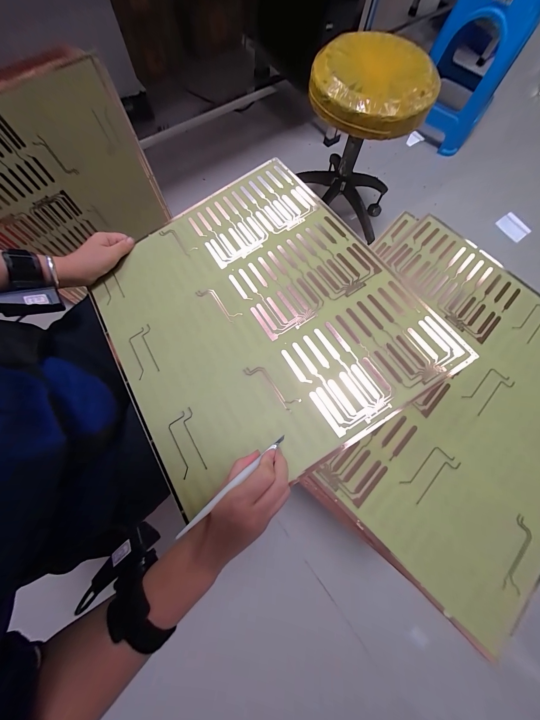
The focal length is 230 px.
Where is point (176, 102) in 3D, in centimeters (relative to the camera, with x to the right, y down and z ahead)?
(-45.2, -125.1, 113.1)

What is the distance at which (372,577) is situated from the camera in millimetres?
729

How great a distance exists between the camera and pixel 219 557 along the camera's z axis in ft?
0.80

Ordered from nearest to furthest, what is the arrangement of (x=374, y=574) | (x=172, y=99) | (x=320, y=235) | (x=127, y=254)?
(x=320, y=235), (x=127, y=254), (x=374, y=574), (x=172, y=99)

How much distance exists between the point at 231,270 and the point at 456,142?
4.858ft

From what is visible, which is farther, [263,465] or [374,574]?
[374,574]

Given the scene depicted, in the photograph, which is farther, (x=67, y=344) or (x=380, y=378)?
(x=67, y=344)

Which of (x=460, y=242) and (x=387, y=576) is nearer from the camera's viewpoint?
(x=460, y=242)

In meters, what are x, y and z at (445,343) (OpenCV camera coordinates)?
(0.234, -0.023, 0.311)

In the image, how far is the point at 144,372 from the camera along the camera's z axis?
0.36 meters

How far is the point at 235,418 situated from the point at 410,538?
265 millimetres

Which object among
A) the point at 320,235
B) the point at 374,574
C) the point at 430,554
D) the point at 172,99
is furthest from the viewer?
the point at 172,99

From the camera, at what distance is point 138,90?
999 millimetres

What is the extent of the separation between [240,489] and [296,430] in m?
0.10

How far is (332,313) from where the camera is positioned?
0.35 m

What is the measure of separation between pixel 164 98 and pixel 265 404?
1623 mm

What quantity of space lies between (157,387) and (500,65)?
175.8 cm

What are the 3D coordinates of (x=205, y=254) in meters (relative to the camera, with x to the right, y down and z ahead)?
(-0.115, -0.187, 0.413)

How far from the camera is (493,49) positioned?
4.213ft

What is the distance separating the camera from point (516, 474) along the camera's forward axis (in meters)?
0.32

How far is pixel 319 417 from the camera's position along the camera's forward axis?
0.31 m

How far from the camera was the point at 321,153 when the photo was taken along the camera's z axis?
114.0cm

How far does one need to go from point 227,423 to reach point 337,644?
3.493ft
